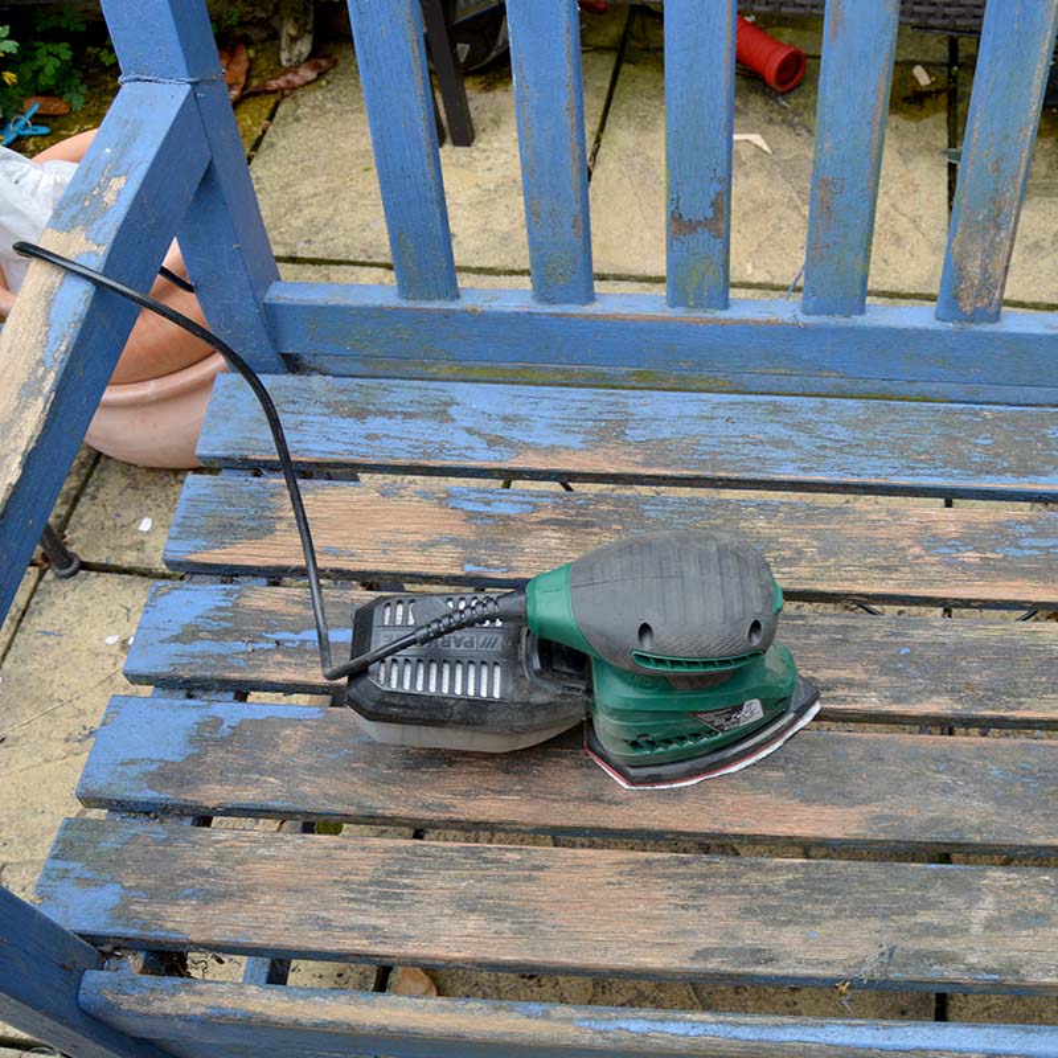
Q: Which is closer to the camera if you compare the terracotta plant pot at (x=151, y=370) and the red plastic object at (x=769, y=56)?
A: the terracotta plant pot
